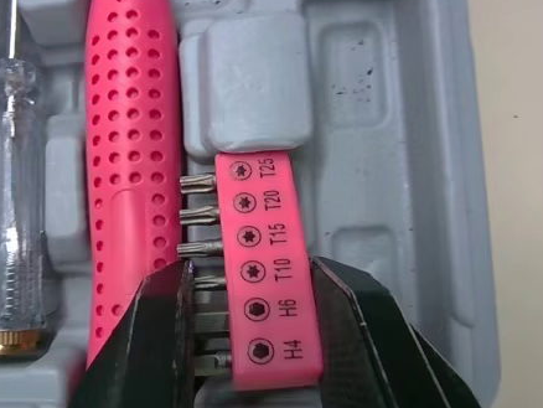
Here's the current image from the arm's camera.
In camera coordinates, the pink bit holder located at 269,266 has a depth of 0.095 metres.
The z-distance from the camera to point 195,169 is 0.110 metres.
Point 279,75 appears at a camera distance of 0.103 metres.
